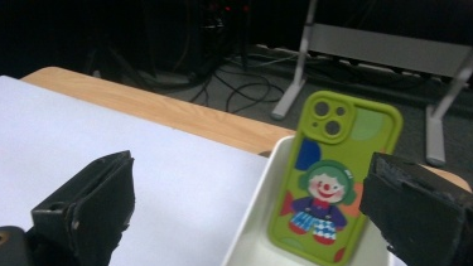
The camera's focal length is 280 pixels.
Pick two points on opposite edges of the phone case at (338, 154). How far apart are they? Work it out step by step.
Physical size ~ 14.8 cm
Opposite edges: (301, 255), (359, 99)
Size in pixels = sqrt((359 - 301)**2 + (255 - 99)**2) = 166 px
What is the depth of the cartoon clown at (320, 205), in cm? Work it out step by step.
Physical size ~ 6.8 cm
Opposite edges: (312, 232), (336, 161)
Size in pixels = sqrt((336 - 312)**2 + (232 - 161)**2) = 75 px
Depth = focal length * physical size / size in pixels = 280 * 6.8 / 75 = 25.4 cm
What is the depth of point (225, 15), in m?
1.814
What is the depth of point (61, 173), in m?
0.346
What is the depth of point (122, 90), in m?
0.534
